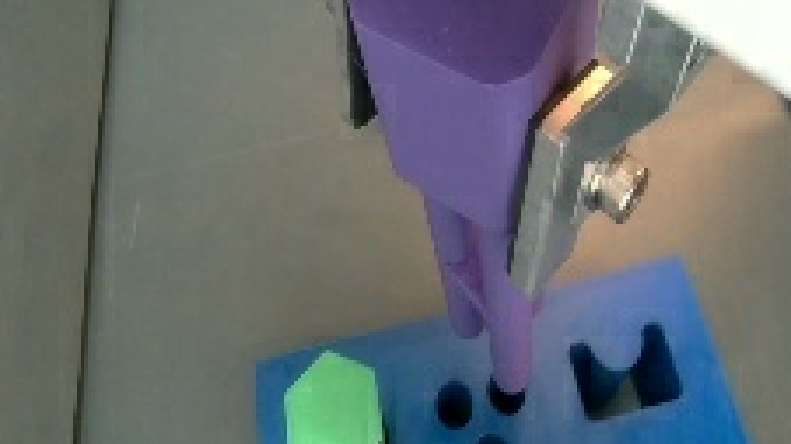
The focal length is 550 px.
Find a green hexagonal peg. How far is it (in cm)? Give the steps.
Position in the image: (334, 421)
Edges: (287, 439), (381, 432)
Size in pixels = √((381 − 287)² + (439 − 432)²) = 94 px
Real size ≈ 3.7 cm
Depth = focal length × real size ÷ size in pixels = 550 × 3.7 ÷ 94 = 21.6 cm
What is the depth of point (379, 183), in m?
0.375
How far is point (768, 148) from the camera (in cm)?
38.0
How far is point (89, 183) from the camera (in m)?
0.368
